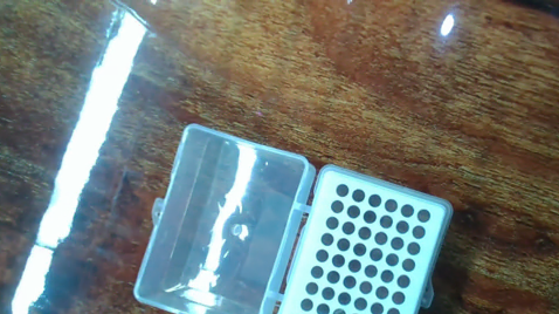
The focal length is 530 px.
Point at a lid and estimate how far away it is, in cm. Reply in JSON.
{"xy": [216, 258], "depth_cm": 37.6}
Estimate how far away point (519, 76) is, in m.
0.38
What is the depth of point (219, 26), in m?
0.38
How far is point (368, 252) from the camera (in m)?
0.32
